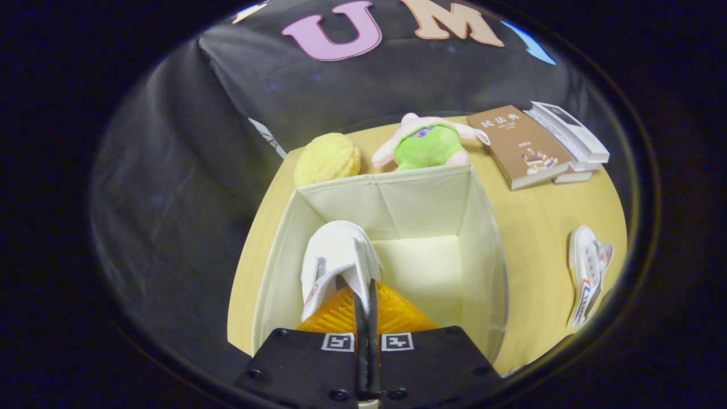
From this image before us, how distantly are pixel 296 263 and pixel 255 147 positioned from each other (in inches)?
25.98

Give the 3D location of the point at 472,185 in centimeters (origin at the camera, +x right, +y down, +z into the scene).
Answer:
(10.2, -2.9, 16.0)

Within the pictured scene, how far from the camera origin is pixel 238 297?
13.60 inches

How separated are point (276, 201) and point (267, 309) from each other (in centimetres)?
43.4

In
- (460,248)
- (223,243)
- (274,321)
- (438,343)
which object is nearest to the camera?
(438,343)

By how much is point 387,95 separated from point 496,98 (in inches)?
16.78

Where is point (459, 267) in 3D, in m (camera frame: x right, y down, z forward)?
(0.134, 0.093, 0.236)

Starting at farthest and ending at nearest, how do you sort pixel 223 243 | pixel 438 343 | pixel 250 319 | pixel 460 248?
pixel 223 243
pixel 250 319
pixel 460 248
pixel 438 343

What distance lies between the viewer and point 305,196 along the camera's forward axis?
216mm

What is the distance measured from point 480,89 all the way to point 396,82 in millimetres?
309

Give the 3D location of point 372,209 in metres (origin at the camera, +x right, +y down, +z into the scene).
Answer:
(0.007, -0.003, 0.227)

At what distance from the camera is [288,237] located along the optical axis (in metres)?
0.18

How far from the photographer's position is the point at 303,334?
0.204 ft

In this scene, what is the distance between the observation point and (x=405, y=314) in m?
0.09

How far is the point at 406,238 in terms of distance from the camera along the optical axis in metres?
0.29

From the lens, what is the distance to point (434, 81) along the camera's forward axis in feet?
1.47

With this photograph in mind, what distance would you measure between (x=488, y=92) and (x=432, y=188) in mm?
649

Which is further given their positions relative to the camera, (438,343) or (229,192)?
(229,192)

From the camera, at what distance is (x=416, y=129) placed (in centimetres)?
29.9

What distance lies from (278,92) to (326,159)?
1.458 ft

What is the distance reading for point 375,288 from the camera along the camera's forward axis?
121 millimetres

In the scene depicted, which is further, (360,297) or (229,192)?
(229,192)

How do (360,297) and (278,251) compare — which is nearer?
(360,297)
